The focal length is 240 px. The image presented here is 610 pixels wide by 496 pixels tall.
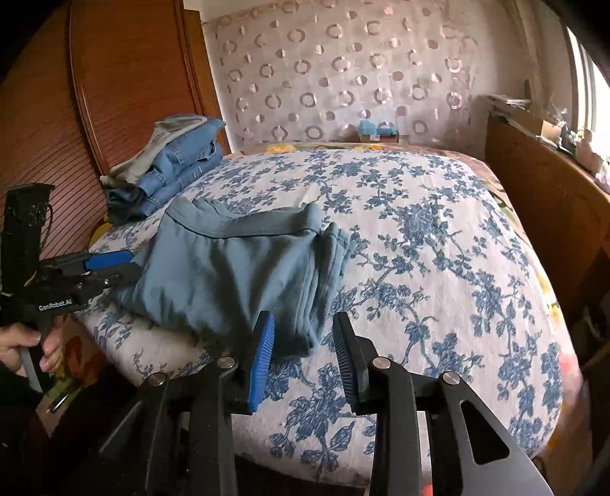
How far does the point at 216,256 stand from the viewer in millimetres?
218

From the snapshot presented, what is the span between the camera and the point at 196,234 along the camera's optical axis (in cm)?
23.9

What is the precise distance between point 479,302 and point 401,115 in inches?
79.73

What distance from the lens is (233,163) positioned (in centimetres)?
50.3

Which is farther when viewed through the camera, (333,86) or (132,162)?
(333,86)

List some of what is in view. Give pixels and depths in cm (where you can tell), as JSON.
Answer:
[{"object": "flowered bedspread", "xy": [439, 248], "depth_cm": 21.2}, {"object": "wooden wall", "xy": [74, 116]}]

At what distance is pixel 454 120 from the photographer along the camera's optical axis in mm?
1411

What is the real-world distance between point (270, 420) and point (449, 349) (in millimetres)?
131

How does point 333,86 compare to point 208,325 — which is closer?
point 208,325

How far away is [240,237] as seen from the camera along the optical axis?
0.23 metres

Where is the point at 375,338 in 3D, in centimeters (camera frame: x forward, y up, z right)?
(16.0, -5.3, 5.3)

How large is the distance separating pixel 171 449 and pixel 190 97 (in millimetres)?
1448

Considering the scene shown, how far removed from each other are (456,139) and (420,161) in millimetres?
1783

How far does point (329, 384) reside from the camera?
0.463 feet

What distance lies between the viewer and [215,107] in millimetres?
1834

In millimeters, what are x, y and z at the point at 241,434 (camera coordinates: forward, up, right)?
(124, -111, -39)

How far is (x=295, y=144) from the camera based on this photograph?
138.3cm

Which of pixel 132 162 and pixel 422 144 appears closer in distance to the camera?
pixel 132 162
